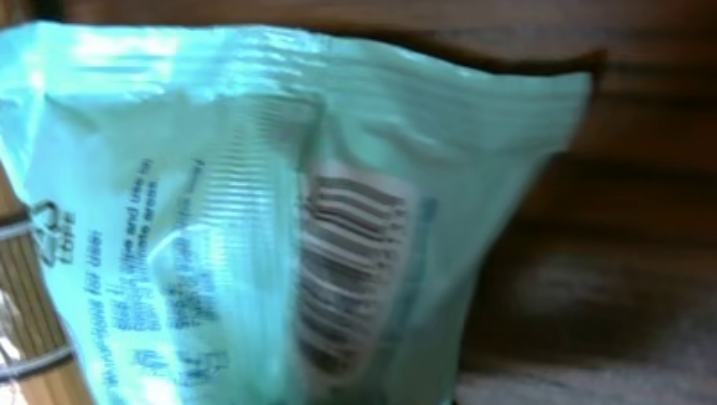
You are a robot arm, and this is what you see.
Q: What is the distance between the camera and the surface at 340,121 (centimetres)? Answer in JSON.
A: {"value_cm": 7.8}
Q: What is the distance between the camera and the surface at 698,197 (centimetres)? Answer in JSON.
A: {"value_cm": 7.5}
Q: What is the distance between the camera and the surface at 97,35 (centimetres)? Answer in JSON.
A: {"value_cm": 8.5}
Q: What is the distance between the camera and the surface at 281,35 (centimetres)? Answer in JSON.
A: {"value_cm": 8.4}
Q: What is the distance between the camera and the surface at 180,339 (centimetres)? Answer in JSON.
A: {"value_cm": 8.2}
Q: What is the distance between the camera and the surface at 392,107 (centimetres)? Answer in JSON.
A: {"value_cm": 7.8}
